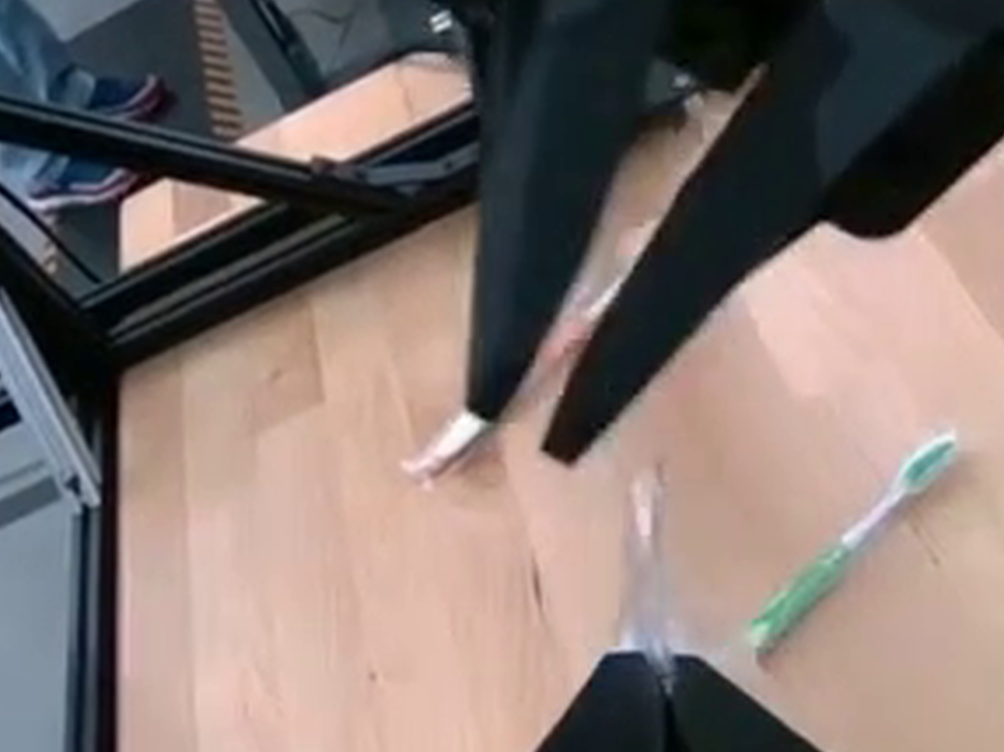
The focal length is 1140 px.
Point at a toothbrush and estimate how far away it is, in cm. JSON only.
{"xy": [932, 456], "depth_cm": 48.4}
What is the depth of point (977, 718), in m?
0.43
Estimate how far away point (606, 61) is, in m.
0.11
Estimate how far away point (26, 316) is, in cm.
68.5
